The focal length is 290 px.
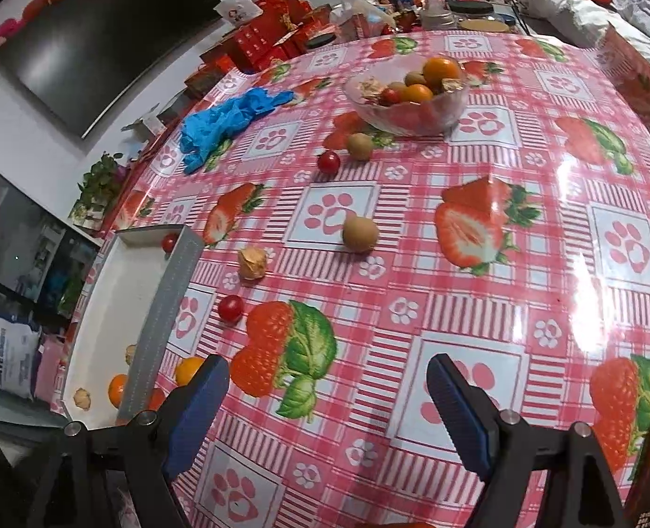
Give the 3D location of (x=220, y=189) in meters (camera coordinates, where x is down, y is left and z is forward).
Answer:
(-0.096, 0.133, 0.342)

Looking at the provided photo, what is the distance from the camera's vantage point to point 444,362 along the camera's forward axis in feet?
0.327

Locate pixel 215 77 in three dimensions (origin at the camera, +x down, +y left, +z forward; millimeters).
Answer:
(-1193, 686, 1452)

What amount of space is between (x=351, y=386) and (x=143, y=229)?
12.72 inches

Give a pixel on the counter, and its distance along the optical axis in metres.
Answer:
(475, 318), 0.156 metres

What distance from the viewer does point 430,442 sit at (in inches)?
5.20

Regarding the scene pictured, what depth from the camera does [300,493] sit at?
0.468ft

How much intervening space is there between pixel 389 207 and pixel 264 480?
8.88 inches

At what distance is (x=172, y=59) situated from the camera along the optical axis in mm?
1597

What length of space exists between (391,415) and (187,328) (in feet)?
0.662

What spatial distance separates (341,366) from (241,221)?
0.604 ft

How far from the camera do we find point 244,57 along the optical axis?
5.003 feet

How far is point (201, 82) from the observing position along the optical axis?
1492mm

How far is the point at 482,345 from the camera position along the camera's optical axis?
0.147m

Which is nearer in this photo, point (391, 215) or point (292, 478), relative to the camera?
point (292, 478)

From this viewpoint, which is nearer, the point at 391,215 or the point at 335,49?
the point at 391,215

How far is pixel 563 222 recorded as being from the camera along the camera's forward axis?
0.510ft

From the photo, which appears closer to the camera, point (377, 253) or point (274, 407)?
point (274, 407)

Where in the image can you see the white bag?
(6, 355)
